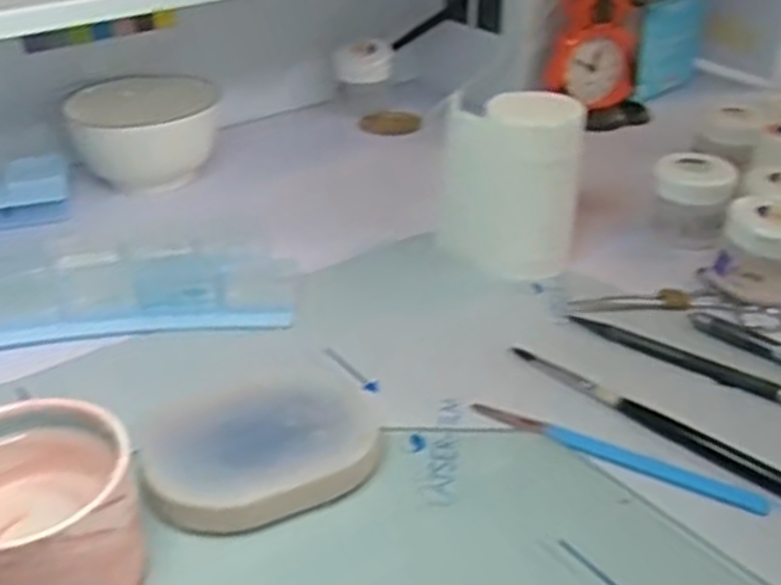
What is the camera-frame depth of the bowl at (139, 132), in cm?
70.8
